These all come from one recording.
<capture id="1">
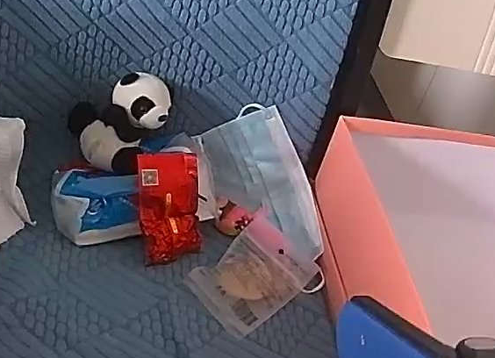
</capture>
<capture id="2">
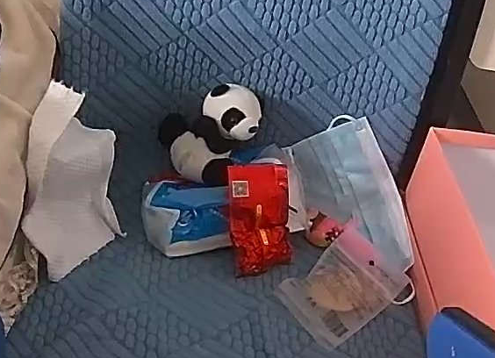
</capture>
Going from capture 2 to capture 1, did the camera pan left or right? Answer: right
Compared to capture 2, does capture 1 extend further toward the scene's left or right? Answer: right
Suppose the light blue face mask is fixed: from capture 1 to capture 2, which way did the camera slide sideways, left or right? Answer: left
